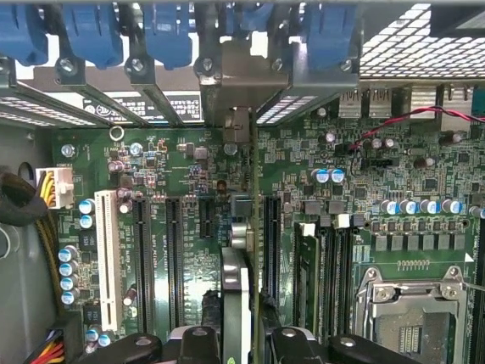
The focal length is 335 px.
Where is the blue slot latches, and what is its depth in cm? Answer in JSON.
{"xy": [87, 34], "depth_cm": 8.1}
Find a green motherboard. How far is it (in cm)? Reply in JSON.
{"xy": [172, 216], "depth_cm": 21.0}
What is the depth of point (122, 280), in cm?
21.3
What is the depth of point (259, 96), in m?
0.114
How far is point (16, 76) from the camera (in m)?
0.097
